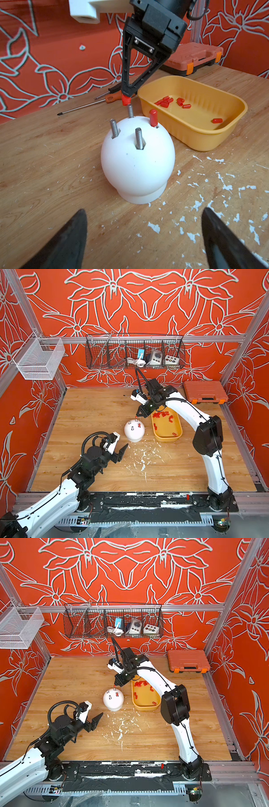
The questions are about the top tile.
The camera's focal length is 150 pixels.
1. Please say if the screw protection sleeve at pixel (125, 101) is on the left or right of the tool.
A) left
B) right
A
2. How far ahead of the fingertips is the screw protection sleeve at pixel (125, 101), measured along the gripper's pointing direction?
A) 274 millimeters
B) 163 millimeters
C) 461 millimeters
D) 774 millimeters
B
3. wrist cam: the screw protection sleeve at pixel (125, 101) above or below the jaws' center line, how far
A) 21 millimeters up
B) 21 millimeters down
A
